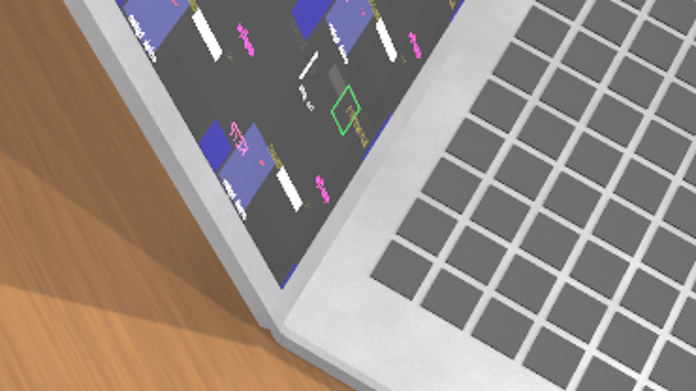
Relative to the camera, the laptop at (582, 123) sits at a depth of twenty-three inches.
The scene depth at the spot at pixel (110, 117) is twenty-two inches.
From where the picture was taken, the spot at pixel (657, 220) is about twenty-two inches away.
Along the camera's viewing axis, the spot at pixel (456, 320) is twenty-one inches out.
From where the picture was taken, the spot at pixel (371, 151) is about twenty-one inches away.
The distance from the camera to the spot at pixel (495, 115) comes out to twenty-two inches.
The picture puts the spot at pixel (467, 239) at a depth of twenty-one inches.
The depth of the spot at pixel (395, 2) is twenty-one inches.
